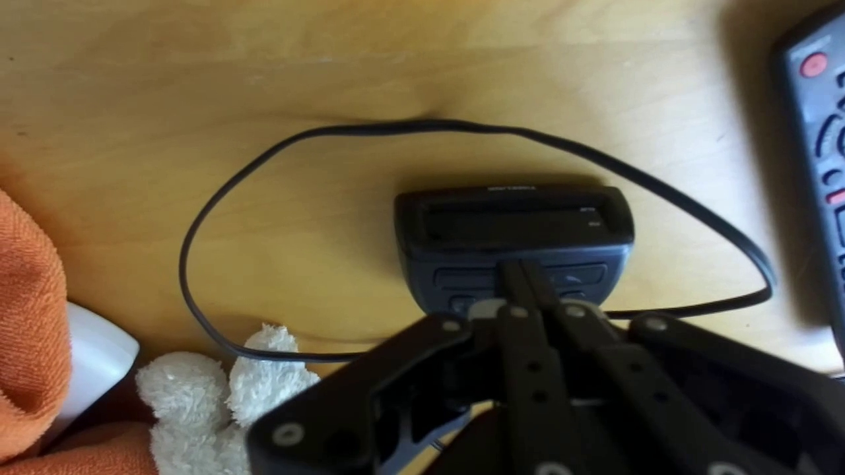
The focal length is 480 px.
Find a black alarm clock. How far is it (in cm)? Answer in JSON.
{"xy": [515, 228], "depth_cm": 19.9}
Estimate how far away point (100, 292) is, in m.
0.237
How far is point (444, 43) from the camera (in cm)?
18.5
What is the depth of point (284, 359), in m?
0.237
